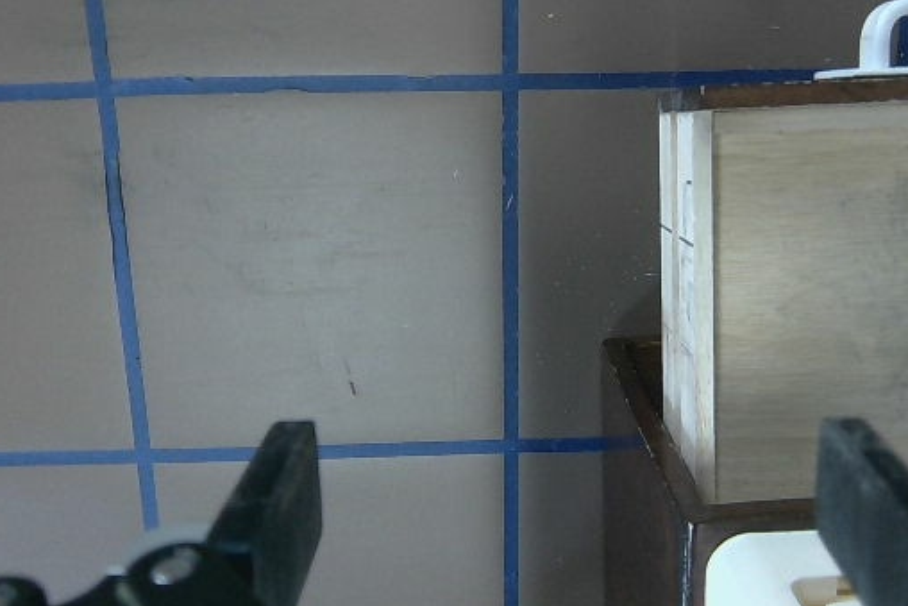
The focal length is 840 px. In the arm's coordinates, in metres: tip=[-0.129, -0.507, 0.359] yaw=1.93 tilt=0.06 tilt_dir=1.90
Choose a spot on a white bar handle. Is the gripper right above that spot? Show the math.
White bar handle: pixel (883, 16)
Spot straight below the gripper: (505, 167)
Gap right in the image ≈ 0.156 m
Gap up in the image ≈ 0.082 m
Image right, in the arm's axes = (cos(yaw), sin(yaw)) = (cos(1.93), sin(1.93)) = (-0.352, 0.936)
Image up, in the arm's axes = (-sin(yaw), cos(yaw)) = (-0.936, -0.352)
Move = gap right × image right + gap up × image up = 0.156 × (-0.352, 0.936) + 0.082 × (-0.936, -0.352) = (-0.132, 0.117) m
New position = tip + move = (-0.129, -0.507) + (-0.132, 0.117) = (-0.261, -0.390) m
Length of the move = √((-0.132)² + 0.117²) = 0.176 m
Lined up (within 0.02 m)? 0.176 ≥ 0.02, so no
